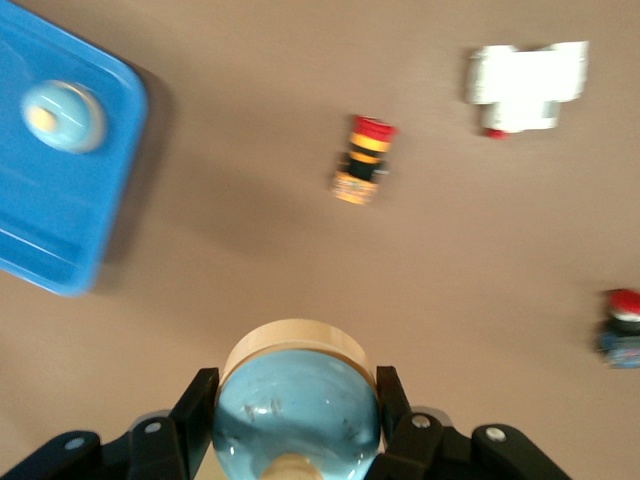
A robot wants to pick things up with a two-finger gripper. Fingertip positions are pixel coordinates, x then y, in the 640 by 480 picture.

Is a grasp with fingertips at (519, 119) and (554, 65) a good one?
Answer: No

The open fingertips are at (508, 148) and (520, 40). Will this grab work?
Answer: Yes

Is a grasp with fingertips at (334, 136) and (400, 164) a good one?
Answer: Yes

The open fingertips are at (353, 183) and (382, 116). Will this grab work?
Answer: No

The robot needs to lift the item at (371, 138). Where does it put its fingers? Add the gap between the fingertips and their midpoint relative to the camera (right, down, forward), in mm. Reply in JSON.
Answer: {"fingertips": [[335, 150], [391, 169]], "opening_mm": 57, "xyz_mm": [40, -78, 372]}

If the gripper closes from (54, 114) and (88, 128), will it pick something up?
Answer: No

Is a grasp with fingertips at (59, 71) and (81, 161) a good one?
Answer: Yes

